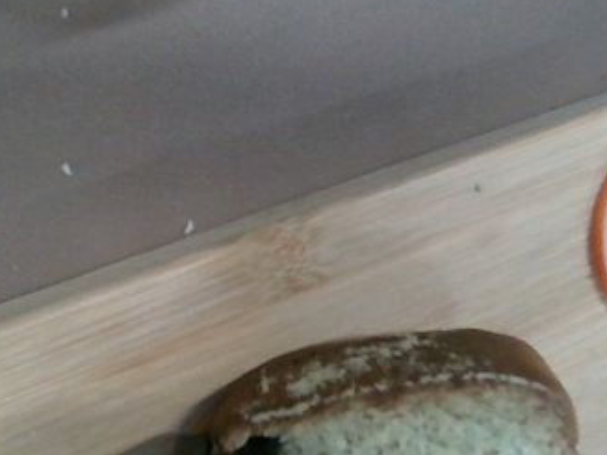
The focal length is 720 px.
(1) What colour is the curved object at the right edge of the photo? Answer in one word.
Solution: Orange
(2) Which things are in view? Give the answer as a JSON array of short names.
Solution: ["piece of bread", "wooden board", "grey surface", "crumbs", "curved orange object"]
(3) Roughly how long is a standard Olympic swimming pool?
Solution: A standard Olympic swimming pool is 50 metres long.
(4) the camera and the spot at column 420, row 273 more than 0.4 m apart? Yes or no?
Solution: no
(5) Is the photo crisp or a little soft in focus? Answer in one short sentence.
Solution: The photo is a little soft and blurry.
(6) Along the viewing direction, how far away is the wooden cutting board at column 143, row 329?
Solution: It's about 0.154 m away.
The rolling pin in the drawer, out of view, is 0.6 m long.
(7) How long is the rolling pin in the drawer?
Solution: 0.6 m long
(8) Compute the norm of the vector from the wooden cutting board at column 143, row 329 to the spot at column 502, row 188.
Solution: Around 0.096 m.
